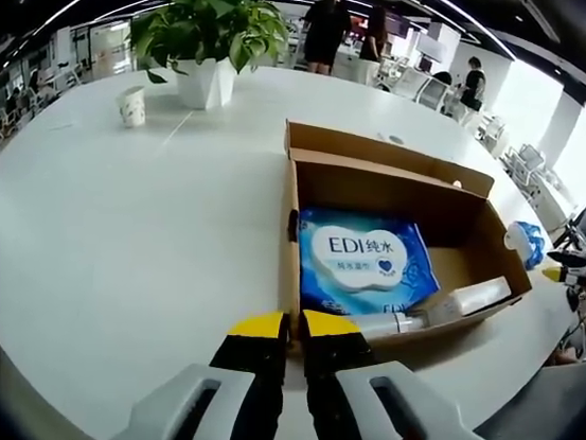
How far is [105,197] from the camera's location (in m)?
0.246

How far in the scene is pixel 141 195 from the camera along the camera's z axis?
0.260 meters

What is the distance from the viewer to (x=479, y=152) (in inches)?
26.27

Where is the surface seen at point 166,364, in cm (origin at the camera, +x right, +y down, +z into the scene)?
(-11.2, 12.9, 14.5)

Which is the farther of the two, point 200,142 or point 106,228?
point 200,142

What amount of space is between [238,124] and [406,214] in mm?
355

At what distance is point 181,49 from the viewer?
0.299 m

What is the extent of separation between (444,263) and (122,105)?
25.92 inches

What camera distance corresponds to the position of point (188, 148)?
34.2 cm

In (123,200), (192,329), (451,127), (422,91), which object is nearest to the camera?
(192,329)

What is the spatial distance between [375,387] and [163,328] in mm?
190

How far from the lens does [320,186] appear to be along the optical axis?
0.224 metres

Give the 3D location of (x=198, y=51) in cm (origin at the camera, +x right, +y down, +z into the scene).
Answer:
(-18.4, -32.3, 31.2)

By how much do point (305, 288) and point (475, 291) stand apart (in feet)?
0.577

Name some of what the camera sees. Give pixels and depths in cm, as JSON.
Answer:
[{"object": "open brown cardboard shoe box", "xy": [475, 239], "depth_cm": 25.6}]

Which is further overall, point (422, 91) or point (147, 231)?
point (422, 91)

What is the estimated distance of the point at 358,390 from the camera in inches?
1.90

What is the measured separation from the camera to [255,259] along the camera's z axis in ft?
0.762
